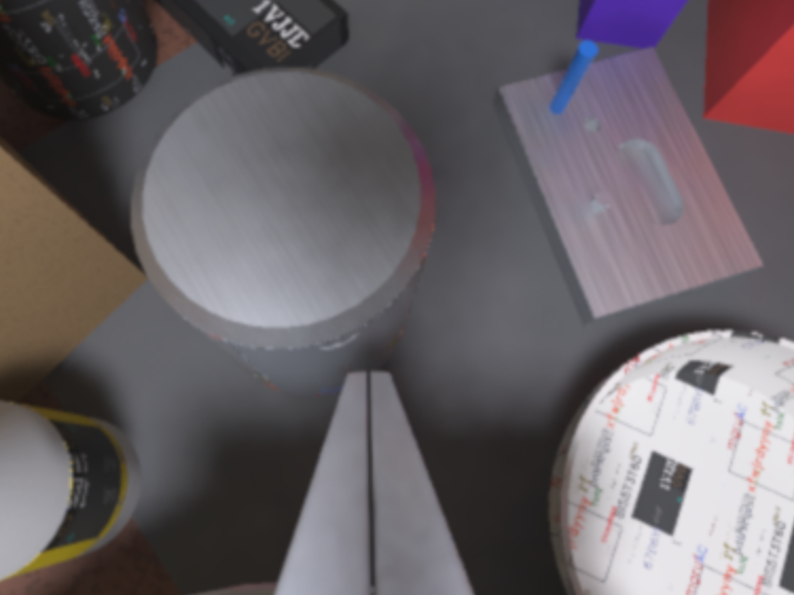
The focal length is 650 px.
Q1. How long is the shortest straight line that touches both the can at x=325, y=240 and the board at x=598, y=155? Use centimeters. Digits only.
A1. 6.2

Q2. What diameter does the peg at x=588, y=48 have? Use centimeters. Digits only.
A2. 0.7

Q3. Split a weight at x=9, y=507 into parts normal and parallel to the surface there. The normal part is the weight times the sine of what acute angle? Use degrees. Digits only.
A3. 29

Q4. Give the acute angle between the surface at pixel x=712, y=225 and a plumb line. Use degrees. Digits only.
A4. 90

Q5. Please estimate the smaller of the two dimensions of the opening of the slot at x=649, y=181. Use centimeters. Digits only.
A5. 1.9

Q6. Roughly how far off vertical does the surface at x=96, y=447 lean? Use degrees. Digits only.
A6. 0

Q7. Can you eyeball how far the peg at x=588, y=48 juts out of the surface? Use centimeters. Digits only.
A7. 4.0

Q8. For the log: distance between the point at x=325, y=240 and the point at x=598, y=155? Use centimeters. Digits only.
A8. 15.9

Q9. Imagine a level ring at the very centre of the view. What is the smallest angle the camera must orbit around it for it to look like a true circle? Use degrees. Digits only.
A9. 15

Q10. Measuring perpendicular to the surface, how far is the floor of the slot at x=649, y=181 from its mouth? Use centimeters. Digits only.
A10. 0.6

